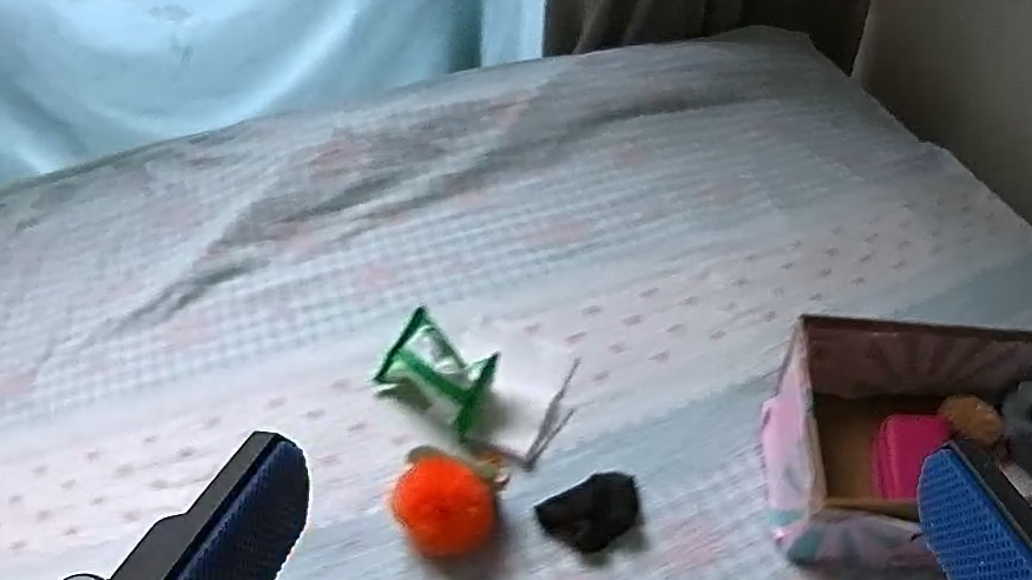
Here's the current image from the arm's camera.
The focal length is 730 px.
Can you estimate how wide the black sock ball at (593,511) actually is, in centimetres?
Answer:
about 7.9 cm
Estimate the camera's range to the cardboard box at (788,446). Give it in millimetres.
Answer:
about 543 mm
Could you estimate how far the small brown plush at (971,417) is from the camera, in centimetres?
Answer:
about 56.8 cm
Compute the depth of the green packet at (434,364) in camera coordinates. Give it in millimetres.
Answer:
about 604 mm
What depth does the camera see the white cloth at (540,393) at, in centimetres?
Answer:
about 62.8 cm
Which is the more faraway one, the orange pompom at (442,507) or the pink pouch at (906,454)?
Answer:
the pink pouch
